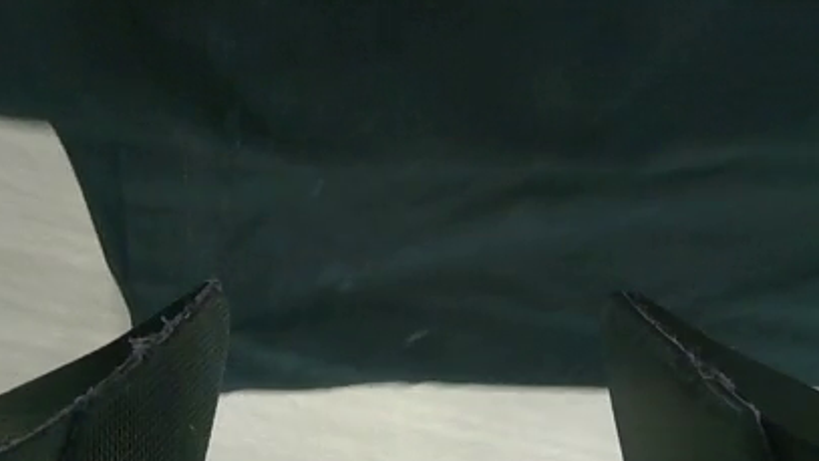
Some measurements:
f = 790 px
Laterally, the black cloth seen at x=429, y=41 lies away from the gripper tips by 2 millimetres right.
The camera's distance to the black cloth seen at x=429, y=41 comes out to 188 millimetres.
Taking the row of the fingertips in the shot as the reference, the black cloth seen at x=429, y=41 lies above it.
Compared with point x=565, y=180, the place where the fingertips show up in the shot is lower.
